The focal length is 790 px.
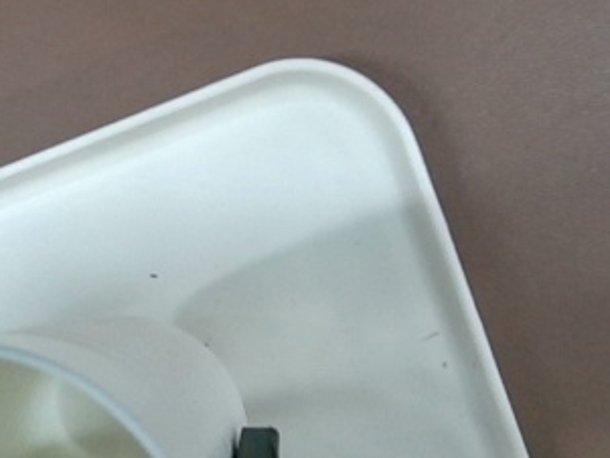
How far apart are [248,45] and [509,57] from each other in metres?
0.074

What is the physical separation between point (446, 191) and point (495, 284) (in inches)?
1.15

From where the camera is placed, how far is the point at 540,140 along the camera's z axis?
0.708ft

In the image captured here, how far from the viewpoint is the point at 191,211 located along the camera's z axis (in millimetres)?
228

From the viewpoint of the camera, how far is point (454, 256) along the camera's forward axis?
21.6 cm

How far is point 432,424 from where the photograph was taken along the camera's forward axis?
223 millimetres

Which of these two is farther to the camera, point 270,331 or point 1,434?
point 270,331

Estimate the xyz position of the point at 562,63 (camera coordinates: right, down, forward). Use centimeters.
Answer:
(7.0, -4.5, 21.3)

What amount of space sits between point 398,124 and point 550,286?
6.1 cm

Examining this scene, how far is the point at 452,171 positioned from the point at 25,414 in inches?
5.05

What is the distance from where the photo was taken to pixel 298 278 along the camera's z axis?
0.225 meters

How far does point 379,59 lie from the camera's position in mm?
220

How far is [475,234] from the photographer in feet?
0.723

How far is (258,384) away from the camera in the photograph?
0.754 ft

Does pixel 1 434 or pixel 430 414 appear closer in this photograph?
pixel 1 434

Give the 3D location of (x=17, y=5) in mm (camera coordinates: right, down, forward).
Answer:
(-88, -68, 233)

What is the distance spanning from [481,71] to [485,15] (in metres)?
0.016

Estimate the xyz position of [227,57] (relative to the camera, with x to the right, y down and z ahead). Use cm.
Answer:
(-2.3, -5.0, 22.6)

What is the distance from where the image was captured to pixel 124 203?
0.230m
